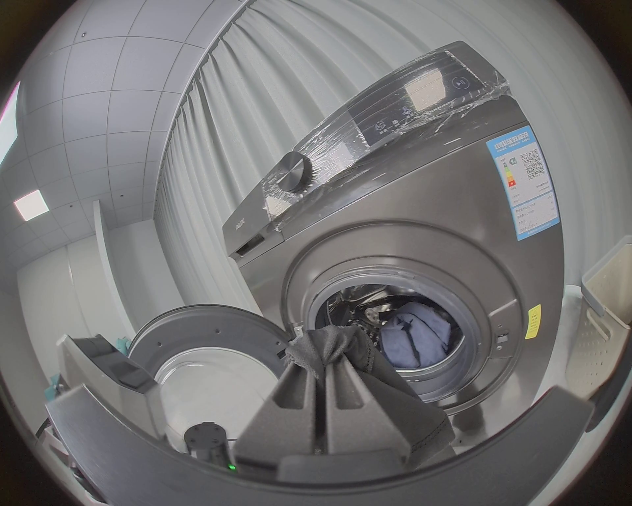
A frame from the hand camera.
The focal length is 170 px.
### Check: pixel (315, 176) nearer than 50 cm to camera?
A) No
B) Yes
B) Yes

### Check: pixel (163, 259) nearer than 100 cm to camera?
A) No
B) Yes
A) No

### Check: pixel (387, 288) nearer than 100 cm to camera?
A) No
B) Yes
B) Yes

### Check: pixel (177, 224) nearer than 440 cm to camera?
A) Yes
B) No
A) Yes

### Check: pixel (176, 223) nearer than 400 cm to camera?
A) Yes
B) No
A) Yes

### Check: pixel (430, 144) nearer than 7 cm to camera?
A) Yes
B) No
B) No

### What distance is there between pixel (177, 224) and pixel (430, 144)?
A) 155.7 cm
B) 904.0 cm
C) 279.9 cm
D) 503.0 cm
C) 279.9 cm

### Let me know the depth of pixel (240, 375).
A) 18.7 cm
B) 29.1 cm
B) 29.1 cm

